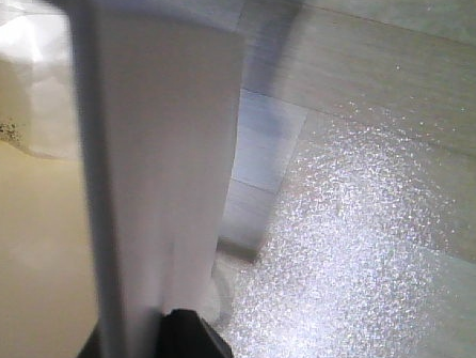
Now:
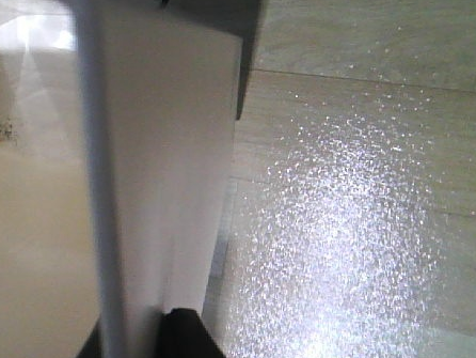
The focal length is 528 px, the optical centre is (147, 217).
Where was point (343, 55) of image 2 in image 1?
[421, 11]
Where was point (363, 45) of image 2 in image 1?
[441, 5]
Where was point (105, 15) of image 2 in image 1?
on the gripper
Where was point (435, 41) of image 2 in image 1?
out of view
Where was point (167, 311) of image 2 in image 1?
on the gripper
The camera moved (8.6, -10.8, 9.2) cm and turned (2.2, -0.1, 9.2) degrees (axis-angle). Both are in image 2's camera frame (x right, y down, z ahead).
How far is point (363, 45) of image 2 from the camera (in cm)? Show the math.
Match in image 1: (441, 5)
Lens distortion: small
Corrected for the turn = (441, 5) rotated by (-2.2, 0.1, -9.2) degrees = (402, -15)
Disparity in y = -15 - 45 = -60 px
Pixels from centre = -15 - 217 = -232 px
Depth = (focal length · move down - pixels from centre · move ahead) / disparity = (528 · (-10.8) - (-232) · 9.2) / (-60) = (-5702.4 - (-2134.4)) / (-60) = -3568 / (-60) = 59.5 cm
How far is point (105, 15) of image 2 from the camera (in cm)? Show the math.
Match in image 1: it moves with the camera, so can't triangulate
Depth by eye ≈ 7.0 cm
